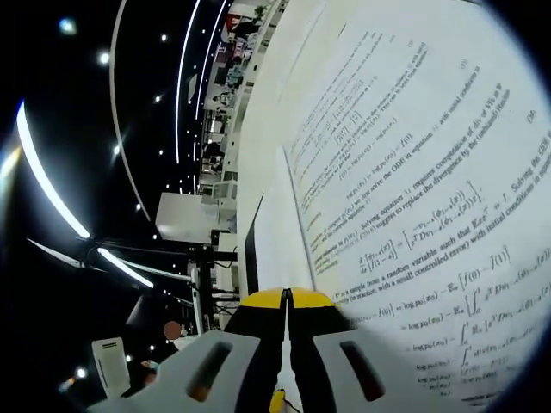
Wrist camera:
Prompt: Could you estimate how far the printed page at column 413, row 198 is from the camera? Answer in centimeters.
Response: 5 centimeters

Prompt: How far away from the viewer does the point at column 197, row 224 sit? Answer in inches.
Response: 158 inches

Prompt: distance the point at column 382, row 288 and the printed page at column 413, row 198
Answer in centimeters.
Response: 4 centimeters

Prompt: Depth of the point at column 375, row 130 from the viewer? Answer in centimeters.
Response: 7 centimeters

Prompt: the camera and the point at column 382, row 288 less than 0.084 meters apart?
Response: Yes

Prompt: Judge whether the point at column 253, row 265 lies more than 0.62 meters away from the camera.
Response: No

